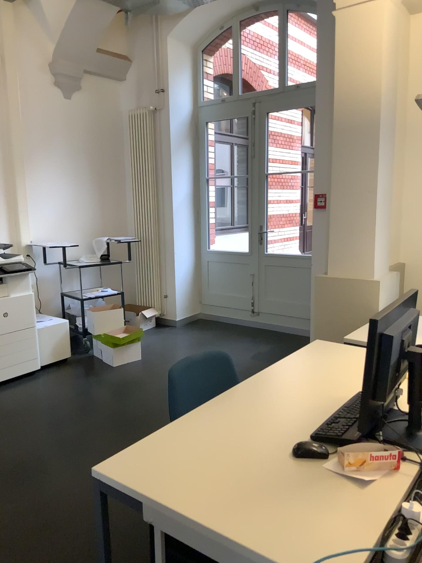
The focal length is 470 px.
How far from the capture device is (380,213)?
3402 millimetres

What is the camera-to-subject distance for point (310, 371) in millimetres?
2160

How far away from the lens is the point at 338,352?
2410 millimetres

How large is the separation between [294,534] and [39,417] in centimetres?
267

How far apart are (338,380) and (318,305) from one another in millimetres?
1509

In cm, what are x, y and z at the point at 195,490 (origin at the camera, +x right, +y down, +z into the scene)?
(-4, 59, 129)

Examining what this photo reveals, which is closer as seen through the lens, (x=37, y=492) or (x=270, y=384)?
(x=270, y=384)

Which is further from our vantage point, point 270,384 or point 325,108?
point 325,108

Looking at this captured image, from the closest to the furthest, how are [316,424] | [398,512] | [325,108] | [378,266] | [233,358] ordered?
[398,512]
[316,424]
[378,266]
[325,108]
[233,358]

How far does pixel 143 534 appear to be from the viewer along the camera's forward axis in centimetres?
211

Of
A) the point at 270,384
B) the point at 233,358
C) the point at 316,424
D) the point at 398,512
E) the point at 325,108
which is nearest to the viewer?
the point at 398,512

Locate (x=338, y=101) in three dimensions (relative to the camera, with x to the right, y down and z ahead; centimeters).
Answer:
(88, -119, 321)

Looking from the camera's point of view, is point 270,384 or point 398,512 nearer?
point 398,512

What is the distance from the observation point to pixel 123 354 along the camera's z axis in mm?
4422

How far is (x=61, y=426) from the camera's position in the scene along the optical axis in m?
3.20

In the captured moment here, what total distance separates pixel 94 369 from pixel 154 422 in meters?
1.25

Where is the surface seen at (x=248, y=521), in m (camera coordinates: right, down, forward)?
(0.10, 0.61, 1.16)

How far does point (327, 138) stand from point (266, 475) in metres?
3.46

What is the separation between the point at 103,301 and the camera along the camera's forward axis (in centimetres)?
473

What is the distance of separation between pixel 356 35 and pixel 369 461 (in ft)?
9.29

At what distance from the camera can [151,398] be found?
369 centimetres

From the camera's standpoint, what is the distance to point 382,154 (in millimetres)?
3355

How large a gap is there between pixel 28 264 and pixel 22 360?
0.86m
